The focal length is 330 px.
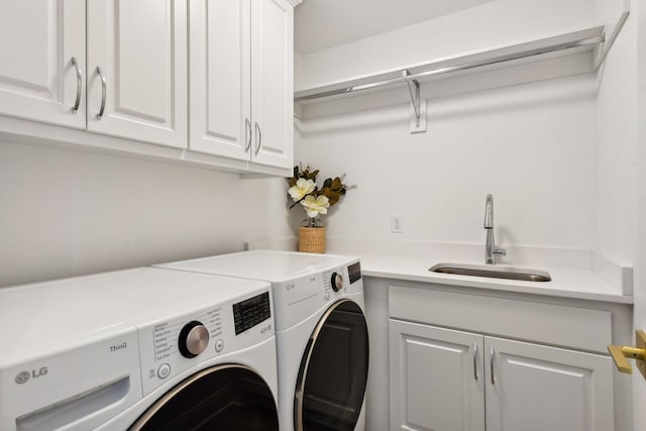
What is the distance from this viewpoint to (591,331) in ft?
3.85

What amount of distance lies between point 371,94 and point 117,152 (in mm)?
1547

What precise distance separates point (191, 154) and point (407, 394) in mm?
1394

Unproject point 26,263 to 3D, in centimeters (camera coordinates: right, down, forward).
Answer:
(-93, 15, 104)

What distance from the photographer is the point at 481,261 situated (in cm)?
182

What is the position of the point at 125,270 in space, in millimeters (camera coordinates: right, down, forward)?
(-725, 200, 1217)

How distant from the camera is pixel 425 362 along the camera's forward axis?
4.81ft

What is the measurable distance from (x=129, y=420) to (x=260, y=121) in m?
1.24

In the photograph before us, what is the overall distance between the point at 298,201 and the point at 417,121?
0.88 meters

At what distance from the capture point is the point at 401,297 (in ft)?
4.99

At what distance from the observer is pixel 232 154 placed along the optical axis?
4.52 feet

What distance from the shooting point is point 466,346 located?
1384 mm

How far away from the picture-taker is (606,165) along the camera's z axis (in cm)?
142

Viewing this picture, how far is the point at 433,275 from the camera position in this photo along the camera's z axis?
4.78ft

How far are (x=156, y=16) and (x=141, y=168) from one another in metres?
0.57

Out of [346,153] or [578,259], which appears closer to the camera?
[578,259]

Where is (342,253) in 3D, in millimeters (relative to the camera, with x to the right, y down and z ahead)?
(130, 254, 2191)

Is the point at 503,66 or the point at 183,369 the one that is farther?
the point at 503,66

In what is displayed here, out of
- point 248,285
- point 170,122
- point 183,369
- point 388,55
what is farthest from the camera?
point 388,55

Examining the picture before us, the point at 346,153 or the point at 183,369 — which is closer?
the point at 183,369

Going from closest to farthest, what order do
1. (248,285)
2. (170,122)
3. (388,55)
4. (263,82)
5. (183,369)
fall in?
(183,369) < (248,285) < (170,122) < (263,82) < (388,55)

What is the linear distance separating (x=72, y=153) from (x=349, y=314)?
116cm

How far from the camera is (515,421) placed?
4.23ft
